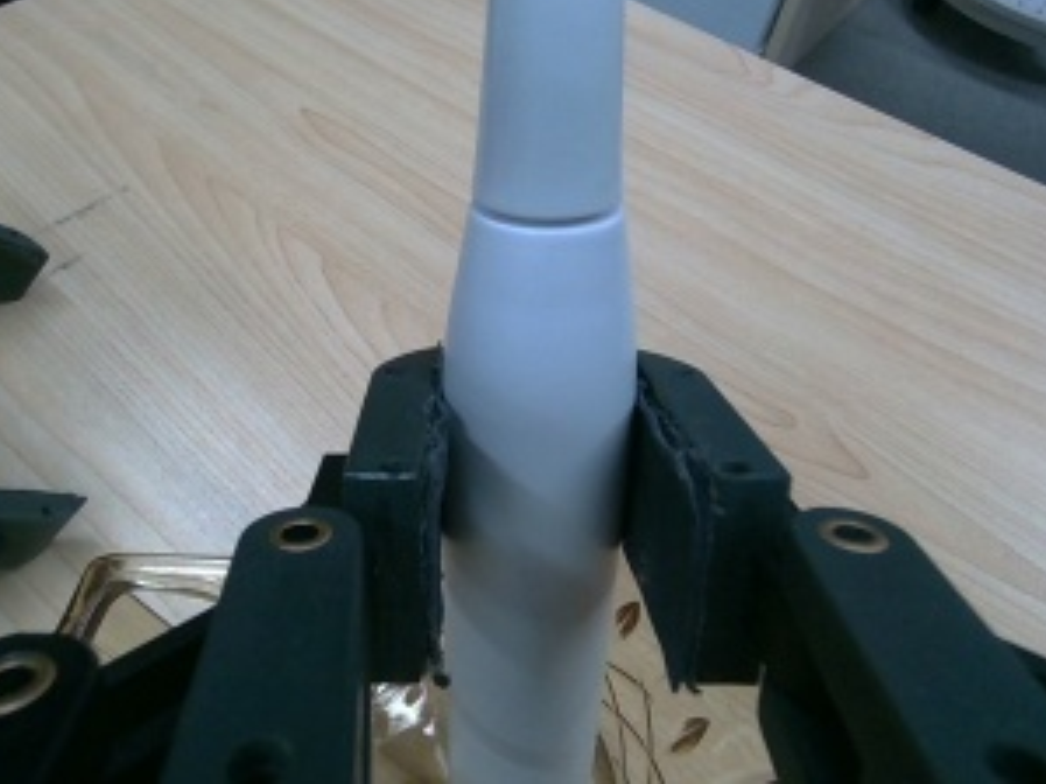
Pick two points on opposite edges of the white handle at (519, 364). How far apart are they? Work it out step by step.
Physical span ≈ 2.3 cm
Edges: (442, 364), (634, 364)
Span in the image = 634 − 442 = 192 px
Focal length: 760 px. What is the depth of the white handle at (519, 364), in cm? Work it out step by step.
Depth = focal length × physical span ÷ span in the image = 760 × 2.3 ÷ 192 = 9.1 cm
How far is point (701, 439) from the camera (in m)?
0.081
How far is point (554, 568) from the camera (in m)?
0.095
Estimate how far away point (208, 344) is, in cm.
24.0
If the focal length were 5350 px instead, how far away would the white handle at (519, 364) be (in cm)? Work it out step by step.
Depth = focal length × physical span ÷ span in the image = 5350 × 2.3 ÷ 192 = 64.1 cm
